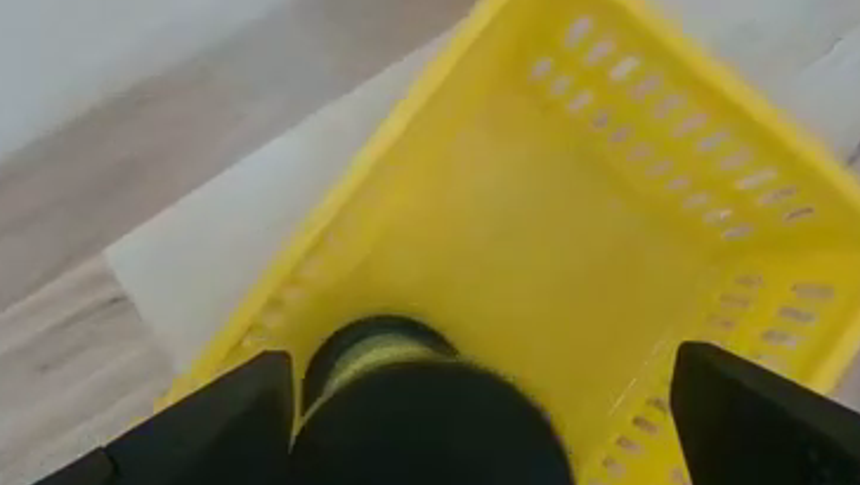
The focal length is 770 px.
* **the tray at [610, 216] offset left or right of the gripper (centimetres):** right by 4.4
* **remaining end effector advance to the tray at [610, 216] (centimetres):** 11.7
